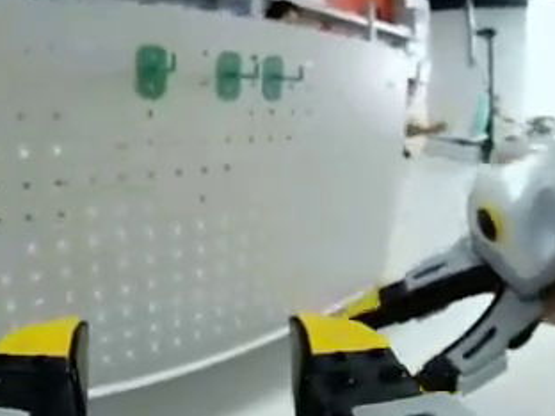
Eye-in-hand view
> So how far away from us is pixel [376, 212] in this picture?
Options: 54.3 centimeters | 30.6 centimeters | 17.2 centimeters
54.3 centimeters
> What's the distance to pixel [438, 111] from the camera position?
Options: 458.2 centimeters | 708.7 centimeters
458.2 centimeters
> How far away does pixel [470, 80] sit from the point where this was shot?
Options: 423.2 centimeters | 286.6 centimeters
423.2 centimeters
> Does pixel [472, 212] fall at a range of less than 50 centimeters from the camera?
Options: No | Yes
Yes
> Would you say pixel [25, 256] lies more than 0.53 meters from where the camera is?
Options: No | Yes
No
